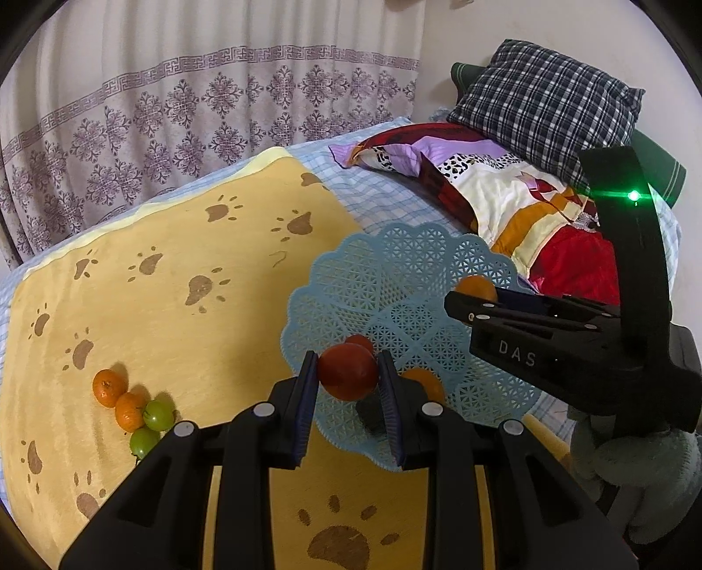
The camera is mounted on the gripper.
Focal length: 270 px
Nearer to camera: pixel x=297, y=353, or pixel x=410, y=148? Pixel x=297, y=353
In terms of depth, which comes first from the camera: pixel x=531, y=115 or pixel x=377, y=242? Pixel x=377, y=242
Pixel x=383, y=457 vs pixel x=155, y=202: is the first one farther from the camera? No
Give me the range from the camera to pixel x=537, y=162. (Unit: cm) About 42.4 centimeters
